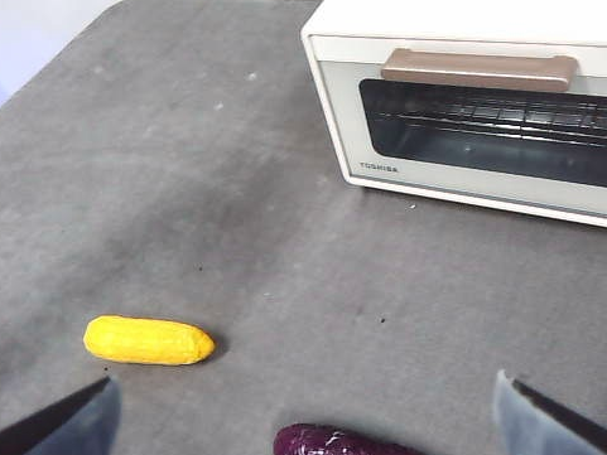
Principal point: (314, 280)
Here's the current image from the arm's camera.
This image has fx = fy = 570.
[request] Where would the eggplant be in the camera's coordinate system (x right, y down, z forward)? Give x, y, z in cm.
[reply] (-0.1, 12.7, 42.0)
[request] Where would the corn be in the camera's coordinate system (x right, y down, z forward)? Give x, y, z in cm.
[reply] (-18.5, 5.4, 53.2)
